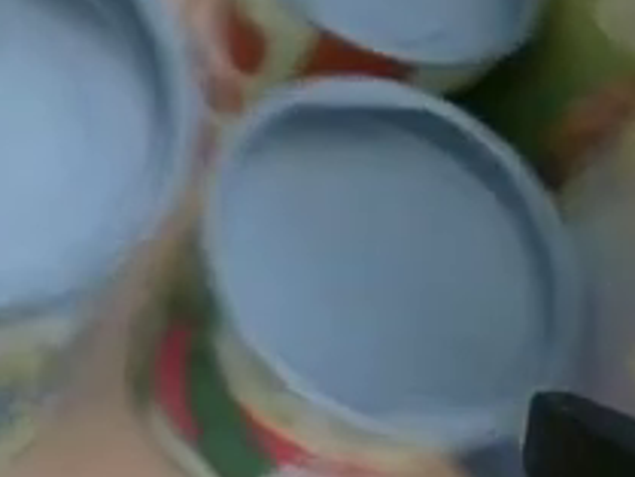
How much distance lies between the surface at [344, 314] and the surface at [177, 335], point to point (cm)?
3.2cm
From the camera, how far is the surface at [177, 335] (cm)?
17.4cm
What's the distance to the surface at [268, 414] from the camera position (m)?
0.159m
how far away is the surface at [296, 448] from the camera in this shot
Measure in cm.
16.4cm
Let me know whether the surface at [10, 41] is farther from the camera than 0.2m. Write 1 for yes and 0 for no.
0
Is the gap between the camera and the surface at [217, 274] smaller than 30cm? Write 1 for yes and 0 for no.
1
